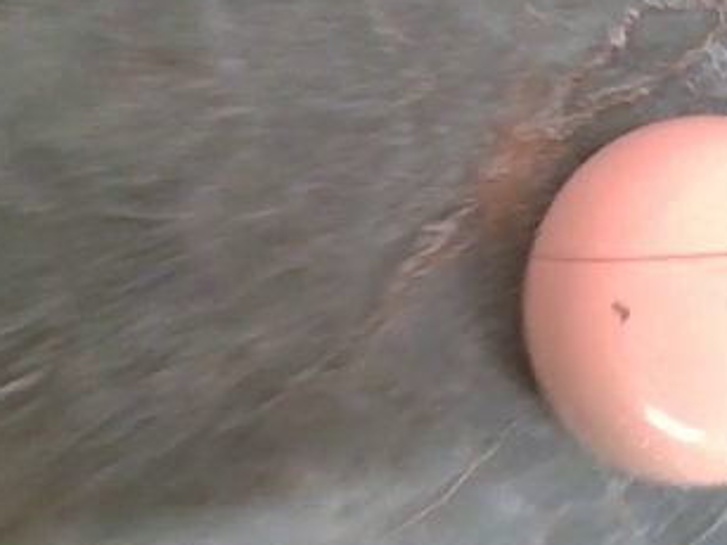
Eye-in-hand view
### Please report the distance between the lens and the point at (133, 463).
117 millimetres.

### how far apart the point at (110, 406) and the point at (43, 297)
Around 16 millimetres.

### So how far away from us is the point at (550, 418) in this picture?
Its depth is about 134 millimetres.

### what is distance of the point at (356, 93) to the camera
Its depth is about 124 millimetres.

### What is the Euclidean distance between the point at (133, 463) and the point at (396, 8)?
About 68 millimetres.

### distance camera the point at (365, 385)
Somewhere near 126 millimetres.

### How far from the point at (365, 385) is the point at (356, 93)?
I'd say 39 millimetres.

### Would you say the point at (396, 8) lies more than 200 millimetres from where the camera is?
no

